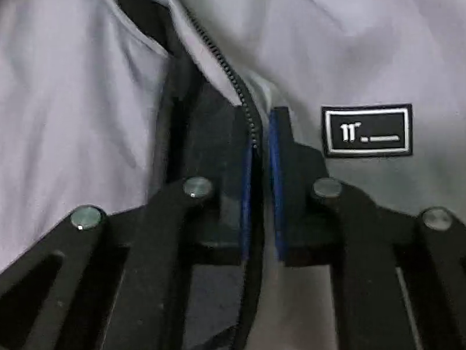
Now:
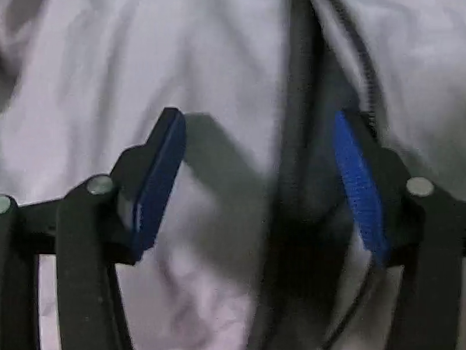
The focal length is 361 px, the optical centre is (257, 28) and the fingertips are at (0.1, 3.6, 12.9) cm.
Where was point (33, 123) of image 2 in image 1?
out of view
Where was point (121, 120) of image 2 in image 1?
[41, 183]
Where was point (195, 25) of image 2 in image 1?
[92, 120]
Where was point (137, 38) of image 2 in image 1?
[52, 121]
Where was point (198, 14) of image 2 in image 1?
[94, 113]
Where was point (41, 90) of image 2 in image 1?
out of view
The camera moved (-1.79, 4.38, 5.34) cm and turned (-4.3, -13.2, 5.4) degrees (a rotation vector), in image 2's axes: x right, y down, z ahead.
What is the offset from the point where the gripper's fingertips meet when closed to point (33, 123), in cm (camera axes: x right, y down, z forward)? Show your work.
Same point in image 1: out of view, so can't triangulate
Estimated depth ≈ 14.2 cm
Right of the camera ≈ -10.6 cm
Down from the camera ≈ 4.5 cm
Offset = (right, down, depth) - fingertips = (-10.6, 4.5, 14.2) - (0.1, 3.6, 12.9) = (-10.7, 0.9, 1.3) cm
Between the fingers? no
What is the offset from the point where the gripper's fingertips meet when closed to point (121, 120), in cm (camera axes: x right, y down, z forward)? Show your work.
Same point in image 1: (41, 183)
Lens distortion: too large to triangulate
Estimated depth ≈ 12.9 cm
Right of the camera ≈ -5.3 cm
Down from the camera ≈ 3.6 cm
Offset = (right, down, depth) - fingertips = (-5.3, 3.6, 12.9) - (0.1, 3.6, 12.9) = (-5.4, 0.0, 0.0) cm
Between the fingers? no
